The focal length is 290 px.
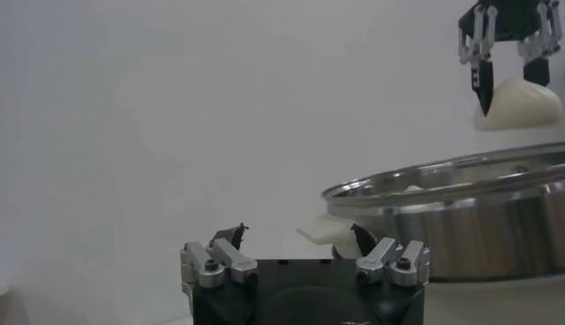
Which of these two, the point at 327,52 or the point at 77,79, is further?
the point at 327,52

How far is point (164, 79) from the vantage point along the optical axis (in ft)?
1.992

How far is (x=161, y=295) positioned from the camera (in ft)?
1.997

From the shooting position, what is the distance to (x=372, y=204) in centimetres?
24.8

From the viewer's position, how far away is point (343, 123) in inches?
27.21

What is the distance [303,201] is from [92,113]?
1.568 ft

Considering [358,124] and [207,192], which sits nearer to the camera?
[207,192]

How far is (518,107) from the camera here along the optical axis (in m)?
0.282

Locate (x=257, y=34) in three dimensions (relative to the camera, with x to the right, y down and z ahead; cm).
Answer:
(-6.0, -28.9, 65.0)

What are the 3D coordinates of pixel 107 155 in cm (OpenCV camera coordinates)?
(-35.8, -1.6, 58.5)

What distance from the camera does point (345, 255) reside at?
11.72 inches

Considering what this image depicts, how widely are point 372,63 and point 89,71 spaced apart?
24.46 inches

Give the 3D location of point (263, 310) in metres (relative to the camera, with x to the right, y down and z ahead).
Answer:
(-0.009, 0.063, 0.124)

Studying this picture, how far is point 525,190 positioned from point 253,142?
1.687ft

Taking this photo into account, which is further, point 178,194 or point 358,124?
point 358,124

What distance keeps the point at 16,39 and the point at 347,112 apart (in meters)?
0.684

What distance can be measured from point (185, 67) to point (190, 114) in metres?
0.100

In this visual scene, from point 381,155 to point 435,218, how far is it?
51.3 cm

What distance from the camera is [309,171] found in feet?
2.212

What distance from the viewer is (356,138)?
69.7cm

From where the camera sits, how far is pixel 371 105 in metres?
0.705
